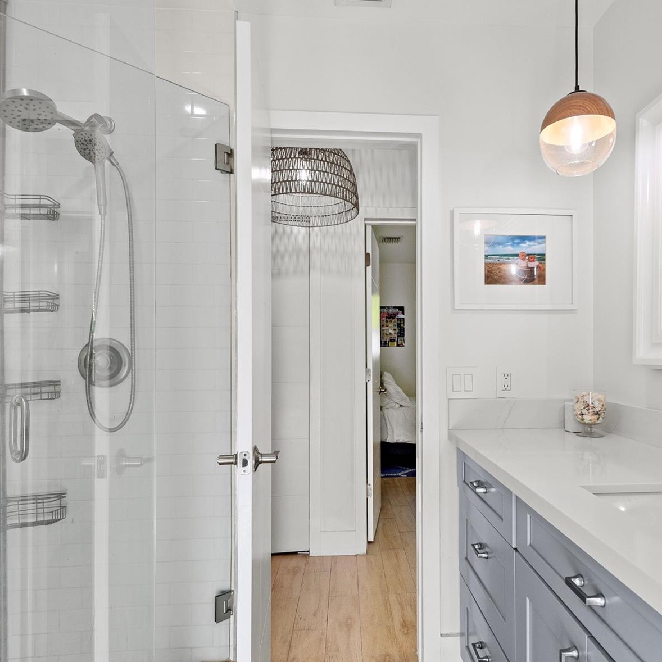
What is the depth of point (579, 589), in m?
0.865
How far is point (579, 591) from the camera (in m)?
0.865
